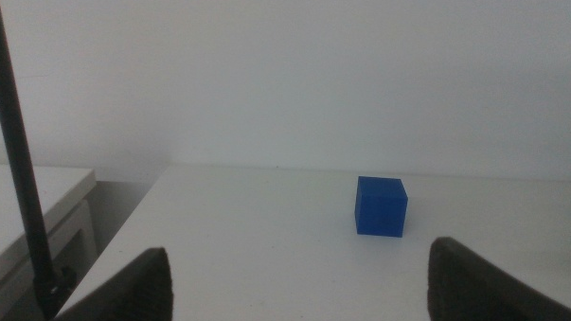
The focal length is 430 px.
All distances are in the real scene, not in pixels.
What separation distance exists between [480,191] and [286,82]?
31.6 centimetres

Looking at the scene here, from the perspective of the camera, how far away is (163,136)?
25.98 inches

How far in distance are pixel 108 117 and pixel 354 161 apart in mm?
378

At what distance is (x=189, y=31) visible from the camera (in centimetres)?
59.2

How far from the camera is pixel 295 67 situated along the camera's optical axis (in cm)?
60.2

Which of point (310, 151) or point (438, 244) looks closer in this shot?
point (438, 244)

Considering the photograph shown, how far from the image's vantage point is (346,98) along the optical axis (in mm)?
616

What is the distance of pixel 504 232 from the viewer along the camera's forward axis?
1.666 ft

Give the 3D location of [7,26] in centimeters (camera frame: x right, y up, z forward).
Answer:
(-38.8, 18.6, 60.4)

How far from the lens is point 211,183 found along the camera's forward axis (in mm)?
624

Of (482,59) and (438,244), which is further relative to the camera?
(482,59)

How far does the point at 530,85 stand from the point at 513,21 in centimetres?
9.4

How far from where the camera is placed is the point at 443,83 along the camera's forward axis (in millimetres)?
599

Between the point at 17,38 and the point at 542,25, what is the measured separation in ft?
2.339

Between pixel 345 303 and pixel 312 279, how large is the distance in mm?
44

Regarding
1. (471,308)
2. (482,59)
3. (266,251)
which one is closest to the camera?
(471,308)

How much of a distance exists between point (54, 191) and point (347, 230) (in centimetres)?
39.1

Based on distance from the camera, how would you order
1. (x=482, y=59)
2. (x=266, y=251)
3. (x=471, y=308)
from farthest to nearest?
(x=482, y=59)
(x=266, y=251)
(x=471, y=308)

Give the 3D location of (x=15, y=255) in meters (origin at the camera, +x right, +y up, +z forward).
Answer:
(-0.292, -0.103, 0.469)

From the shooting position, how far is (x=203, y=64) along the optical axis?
2.001 feet

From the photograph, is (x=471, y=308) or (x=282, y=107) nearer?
(x=471, y=308)

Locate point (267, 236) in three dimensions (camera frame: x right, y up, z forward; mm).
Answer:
(-21, -87, 493)

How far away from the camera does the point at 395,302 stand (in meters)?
0.393
